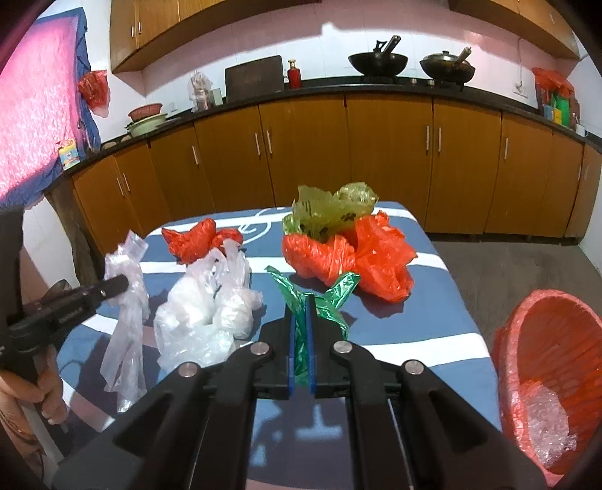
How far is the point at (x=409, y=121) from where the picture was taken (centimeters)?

78 centimeters

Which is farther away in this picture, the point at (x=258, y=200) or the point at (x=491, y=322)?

The point at (x=258, y=200)

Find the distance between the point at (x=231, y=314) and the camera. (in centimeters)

20 centimeters

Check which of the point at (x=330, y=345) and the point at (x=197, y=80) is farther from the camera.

The point at (x=197, y=80)

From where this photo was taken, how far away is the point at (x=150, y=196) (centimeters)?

117 centimeters

